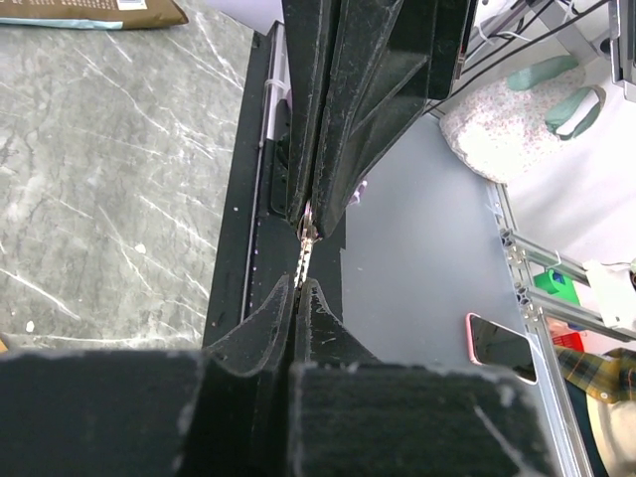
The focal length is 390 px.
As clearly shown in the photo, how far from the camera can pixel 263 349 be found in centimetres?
8.2

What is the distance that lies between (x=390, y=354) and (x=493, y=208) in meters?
0.47

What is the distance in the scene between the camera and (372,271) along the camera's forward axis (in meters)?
0.52

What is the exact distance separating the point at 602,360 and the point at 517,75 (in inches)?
27.25

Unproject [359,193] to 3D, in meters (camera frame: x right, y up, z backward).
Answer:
(0.062, 0.069, -0.564)

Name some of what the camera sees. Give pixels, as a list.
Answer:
- key [304,248]

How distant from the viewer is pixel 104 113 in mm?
408

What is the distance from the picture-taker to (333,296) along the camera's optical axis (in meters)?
0.46

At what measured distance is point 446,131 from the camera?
0.79 metres

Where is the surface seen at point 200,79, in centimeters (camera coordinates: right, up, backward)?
(-15.2, 21.0, -50.5)

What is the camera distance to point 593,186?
123.8cm

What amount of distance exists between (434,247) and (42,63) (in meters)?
0.55

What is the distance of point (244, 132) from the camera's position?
51.1 centimetres

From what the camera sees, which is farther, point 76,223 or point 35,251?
point 76,223

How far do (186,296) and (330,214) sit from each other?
0.28 meters

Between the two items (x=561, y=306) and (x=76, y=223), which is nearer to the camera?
(x=76, y=223)

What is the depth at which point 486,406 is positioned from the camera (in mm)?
32

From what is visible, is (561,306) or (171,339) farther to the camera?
(561,306)
